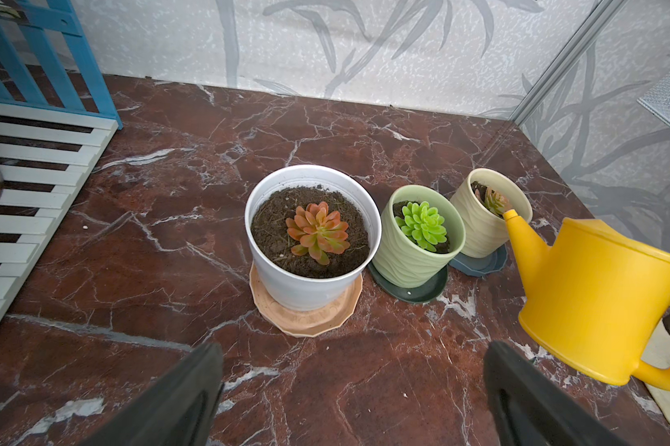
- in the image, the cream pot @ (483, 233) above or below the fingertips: above
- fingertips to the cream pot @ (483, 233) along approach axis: 10.4 in
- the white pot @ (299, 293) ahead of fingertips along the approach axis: 4.6 in
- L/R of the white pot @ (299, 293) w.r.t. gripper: left
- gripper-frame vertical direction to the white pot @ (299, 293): down
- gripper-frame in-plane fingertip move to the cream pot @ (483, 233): right: 7.5 in, down: 4.9 in
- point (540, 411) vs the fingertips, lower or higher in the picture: lower
